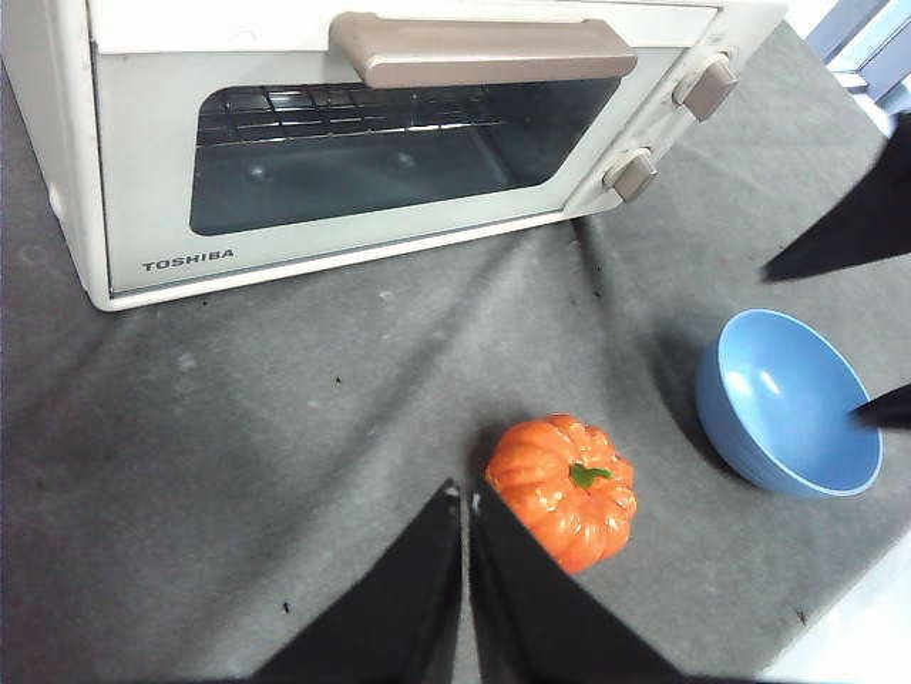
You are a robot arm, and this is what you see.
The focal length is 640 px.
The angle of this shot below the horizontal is 52°.
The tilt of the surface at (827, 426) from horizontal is 63°.
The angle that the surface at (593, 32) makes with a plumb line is 86°.
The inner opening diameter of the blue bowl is 12.7 cm.
